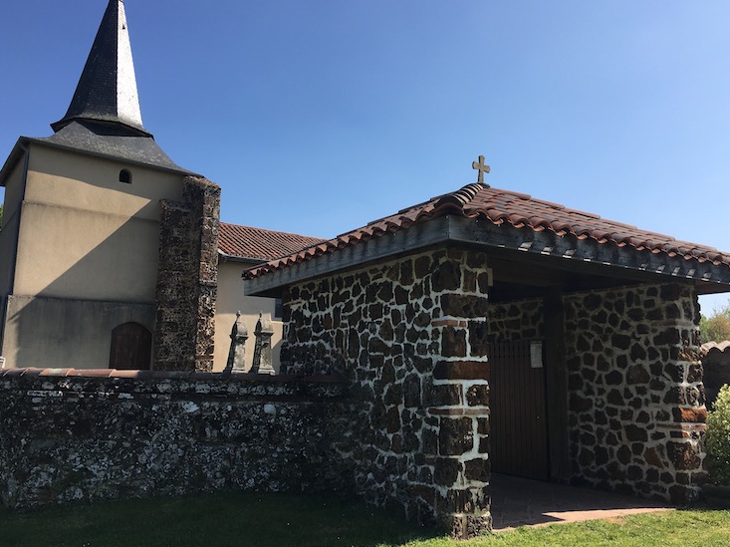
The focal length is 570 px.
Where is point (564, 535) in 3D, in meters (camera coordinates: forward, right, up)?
(5.74, 2.00, -2.63)

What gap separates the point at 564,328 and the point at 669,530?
138 inches

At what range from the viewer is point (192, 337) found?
1705 centimetres

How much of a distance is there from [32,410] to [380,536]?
4343 millimetres

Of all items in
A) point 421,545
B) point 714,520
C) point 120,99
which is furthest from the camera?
point 120,99

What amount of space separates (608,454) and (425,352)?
399 centimetres

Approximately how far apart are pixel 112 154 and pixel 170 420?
41.6ft

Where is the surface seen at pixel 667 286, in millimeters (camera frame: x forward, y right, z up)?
(7772, 4144, -178)

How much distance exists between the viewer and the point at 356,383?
7.48 m

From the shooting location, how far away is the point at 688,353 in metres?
7.71

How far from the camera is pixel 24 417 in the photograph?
6.77 metres

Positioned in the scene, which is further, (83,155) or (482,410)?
(83,155)

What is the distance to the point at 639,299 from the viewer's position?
319 inches

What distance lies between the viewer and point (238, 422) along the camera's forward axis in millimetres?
7169

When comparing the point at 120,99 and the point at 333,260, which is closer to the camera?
the point at 333,260

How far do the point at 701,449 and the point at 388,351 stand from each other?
175 inches

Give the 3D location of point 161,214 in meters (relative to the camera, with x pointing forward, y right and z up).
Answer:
(18.07, -6.41, 1.85)

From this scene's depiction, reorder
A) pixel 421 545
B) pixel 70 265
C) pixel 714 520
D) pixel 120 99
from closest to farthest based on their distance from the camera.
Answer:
pixel 421 545 < pixel 714 520 < pixel 70 265 < pixel 120 99

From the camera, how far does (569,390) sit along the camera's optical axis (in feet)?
29.4

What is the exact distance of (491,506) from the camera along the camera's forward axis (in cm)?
705

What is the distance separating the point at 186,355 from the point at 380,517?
477 inches

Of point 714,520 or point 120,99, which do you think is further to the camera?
point 120,99

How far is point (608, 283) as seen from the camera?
27.1ft
